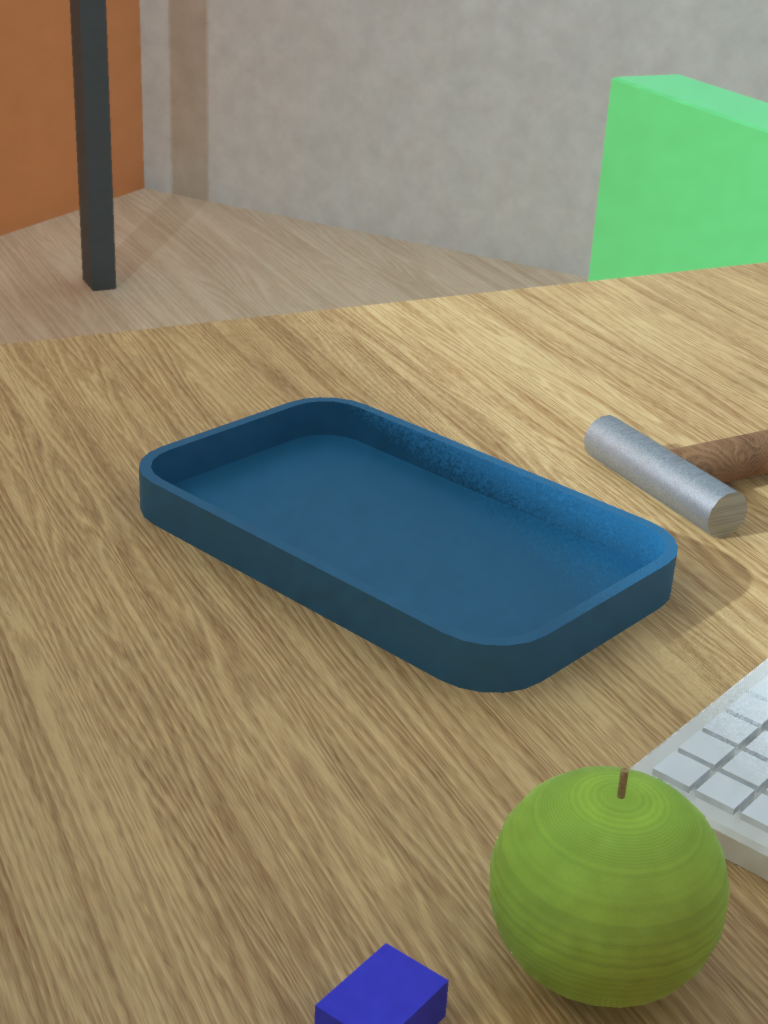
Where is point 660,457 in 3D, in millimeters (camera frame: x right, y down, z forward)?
(151, -30, 798)

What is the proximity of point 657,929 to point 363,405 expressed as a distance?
46.1 cm

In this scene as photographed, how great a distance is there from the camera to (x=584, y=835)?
444mm

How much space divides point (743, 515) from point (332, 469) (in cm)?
22.5

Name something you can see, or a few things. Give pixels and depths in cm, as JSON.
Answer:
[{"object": "tray", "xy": [412, 539], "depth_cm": 74.6}]

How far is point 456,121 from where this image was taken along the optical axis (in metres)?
3.803

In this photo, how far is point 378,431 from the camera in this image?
838mm

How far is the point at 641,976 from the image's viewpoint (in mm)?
439

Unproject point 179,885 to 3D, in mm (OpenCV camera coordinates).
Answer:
(-72, 131, 513)

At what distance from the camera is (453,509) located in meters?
0.779

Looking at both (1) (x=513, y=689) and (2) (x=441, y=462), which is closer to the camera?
(1) (x=513, y=689)

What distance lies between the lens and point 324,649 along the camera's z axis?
2.148ft

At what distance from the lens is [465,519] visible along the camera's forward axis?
0.769m

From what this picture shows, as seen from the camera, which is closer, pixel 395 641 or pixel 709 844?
pixel 709 844

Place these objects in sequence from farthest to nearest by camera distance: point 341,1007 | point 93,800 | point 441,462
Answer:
point 441,462 → point 93,800 → point 341,1007

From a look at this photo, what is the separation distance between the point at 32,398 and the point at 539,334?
0.363 meters

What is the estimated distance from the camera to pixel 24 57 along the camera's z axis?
12.398 feet

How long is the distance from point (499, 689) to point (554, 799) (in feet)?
0.560
